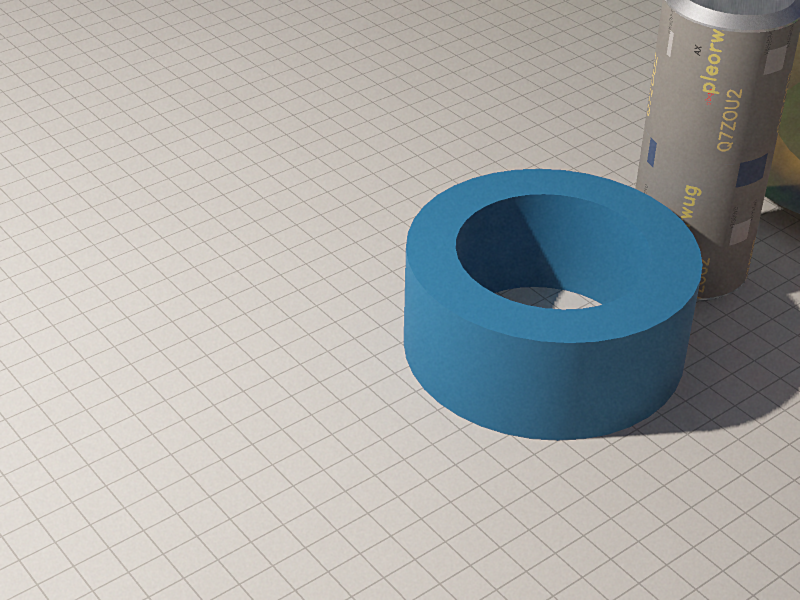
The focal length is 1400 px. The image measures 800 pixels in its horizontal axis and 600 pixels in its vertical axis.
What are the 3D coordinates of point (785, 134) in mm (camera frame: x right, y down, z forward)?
(193, -83, 700)

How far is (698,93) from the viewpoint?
53.5 cm

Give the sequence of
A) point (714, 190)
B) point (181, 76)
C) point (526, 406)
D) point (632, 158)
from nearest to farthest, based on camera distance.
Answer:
1. point (526, 406)
2. point (714, 190)
3. point (632, 158)
4. point (181, 76)

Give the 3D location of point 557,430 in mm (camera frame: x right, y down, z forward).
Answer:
(59, 49, 526)

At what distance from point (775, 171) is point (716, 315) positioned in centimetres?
10.5

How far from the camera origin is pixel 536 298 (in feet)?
1.961

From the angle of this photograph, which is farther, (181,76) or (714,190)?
(181,76)

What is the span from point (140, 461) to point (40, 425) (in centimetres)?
4.5

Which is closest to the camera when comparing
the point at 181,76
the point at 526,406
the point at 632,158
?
the point at 526,406

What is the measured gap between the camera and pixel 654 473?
1.694 feet

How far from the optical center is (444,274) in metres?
0.530

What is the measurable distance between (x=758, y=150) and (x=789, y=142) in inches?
6.02

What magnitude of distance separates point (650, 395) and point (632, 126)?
219 mm

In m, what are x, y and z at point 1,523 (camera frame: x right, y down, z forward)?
(-0.140, 0.078, 0.491)

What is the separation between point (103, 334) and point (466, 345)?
0.515 feet

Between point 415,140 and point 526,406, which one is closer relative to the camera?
point 526,406

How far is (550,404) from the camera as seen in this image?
1.699ft

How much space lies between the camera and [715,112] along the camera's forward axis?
53.7 cm

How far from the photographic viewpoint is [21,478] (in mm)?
508

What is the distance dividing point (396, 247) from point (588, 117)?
152mm

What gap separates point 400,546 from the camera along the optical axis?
0.486m

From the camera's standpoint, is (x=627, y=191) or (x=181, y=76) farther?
(x=181, y=76)

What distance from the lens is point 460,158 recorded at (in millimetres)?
684
